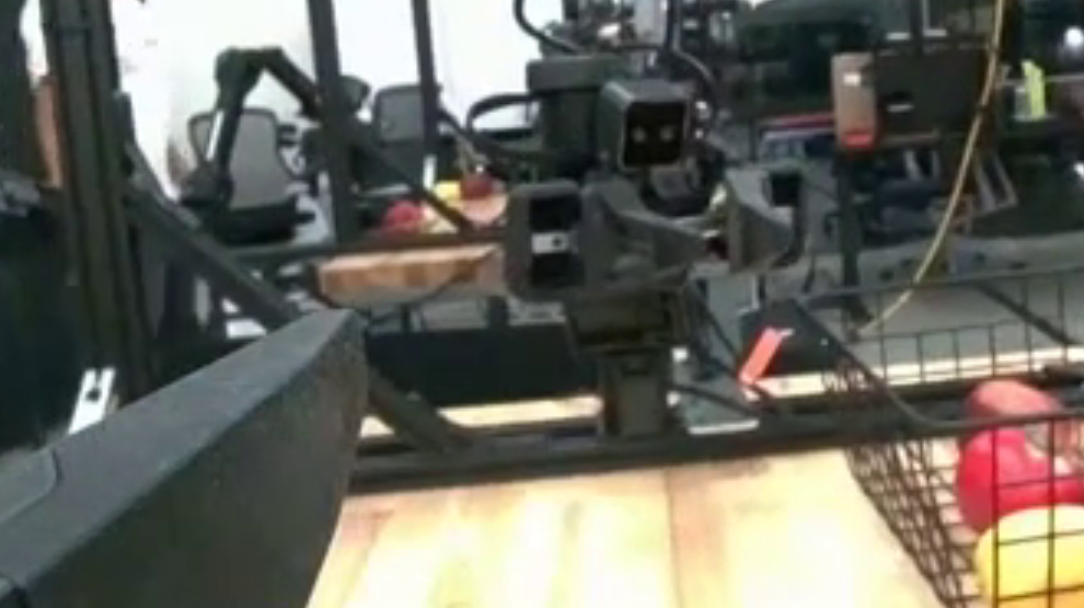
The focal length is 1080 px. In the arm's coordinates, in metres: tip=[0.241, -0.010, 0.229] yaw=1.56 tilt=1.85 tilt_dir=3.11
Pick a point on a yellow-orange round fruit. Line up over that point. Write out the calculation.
Yellow-orange round fruit: pixel (1059, 560)
Spot straight below the gripper: below the picture
Error right in the picture ≈ 0.150 m
Error up in the picture ≈ 0.365 m
Picture right, in the arm's axes = (cos(yaw), sin(yaw)) = (cos(1.56), sin(1.56)) = (0.011, 1.000)
Picture up, in the arm's axes = (-sin(yaw), cos(yaw)) = (-1.000, 0.011)
Move = error right * picture right + error up * picture up = 0.150 * (0.011, 1.000) + 0.365 * (-1.000, 0.011) = (-0.363, 0.154) m
New position = tip + move = (0.241, -0.010) + (-0.363, 0.154) = (-0.122, 0.144) m
Length of the move = sqrt((-0.363)^2 + 0.154^2) = 0.394 m
Lined up to begin with (within 0.02 m)? 0.394 >= 0.02, so no
